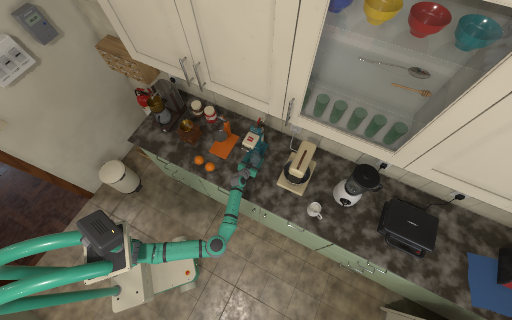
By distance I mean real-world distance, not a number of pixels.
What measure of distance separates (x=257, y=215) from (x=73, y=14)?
208.4 centimetres

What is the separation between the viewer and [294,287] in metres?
2.196

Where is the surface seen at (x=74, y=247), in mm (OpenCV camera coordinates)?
(-1819, 877, 2365)

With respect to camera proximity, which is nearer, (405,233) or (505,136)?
(505,136)

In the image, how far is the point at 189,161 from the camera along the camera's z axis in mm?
1761

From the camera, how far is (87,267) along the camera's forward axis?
92.0 centimetres

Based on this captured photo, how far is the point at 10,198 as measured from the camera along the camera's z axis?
258.7cm

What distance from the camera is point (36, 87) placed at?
1.697m

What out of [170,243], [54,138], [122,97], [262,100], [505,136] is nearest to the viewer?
[505,136]

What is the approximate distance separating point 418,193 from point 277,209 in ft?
3.246

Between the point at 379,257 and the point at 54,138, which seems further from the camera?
the point at 54,138

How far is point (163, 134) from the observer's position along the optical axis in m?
1.863

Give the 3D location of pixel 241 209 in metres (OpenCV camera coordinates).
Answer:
(-0.136, 0.463, 2.207)

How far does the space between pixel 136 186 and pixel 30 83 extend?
1269mm

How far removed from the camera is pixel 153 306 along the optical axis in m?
2.143

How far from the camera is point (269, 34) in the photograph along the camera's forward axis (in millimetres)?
775

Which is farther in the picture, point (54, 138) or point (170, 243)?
point (54, 138)

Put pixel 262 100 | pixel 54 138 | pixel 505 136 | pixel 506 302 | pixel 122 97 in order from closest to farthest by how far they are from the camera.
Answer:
pixel 505 136 < pixel 262 100 < pixel 506 302 < pixel 54 138 < pixel 122 97

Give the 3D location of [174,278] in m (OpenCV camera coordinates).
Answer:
(-0.705, 1.025, 2.041)

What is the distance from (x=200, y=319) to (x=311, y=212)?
1.495 meters

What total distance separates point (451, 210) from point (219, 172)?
1607 millimetres

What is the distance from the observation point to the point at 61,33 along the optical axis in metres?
1.699

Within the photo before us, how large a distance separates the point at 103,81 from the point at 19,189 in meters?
1.696
